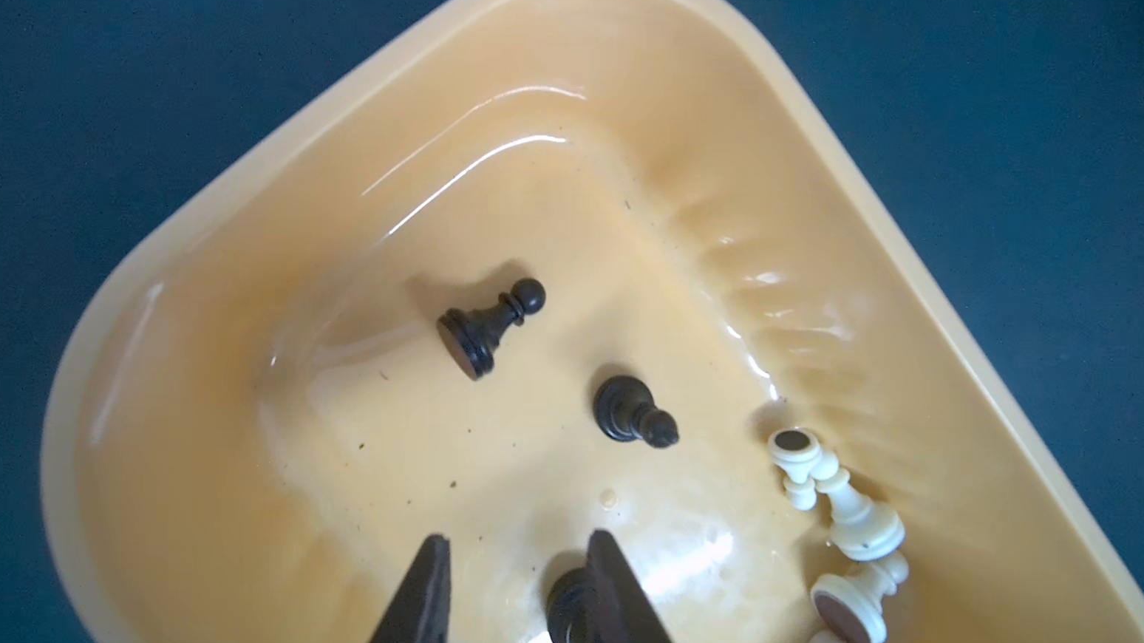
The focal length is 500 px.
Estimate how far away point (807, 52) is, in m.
0.17
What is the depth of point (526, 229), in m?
0.15
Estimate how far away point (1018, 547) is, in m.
0.12
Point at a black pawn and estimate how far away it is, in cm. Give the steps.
Position in the image: (471, 332)
Endpoints: (451, 352), (544, 294)
Span in the image = √((544 − 451)² + (352 − 294)²) = 110 px
True span ≈ 3.2 cm
Distance = focal length × true span ÷ span in the image = 500 × 3.2 ÷ 110 = 14.5 cm
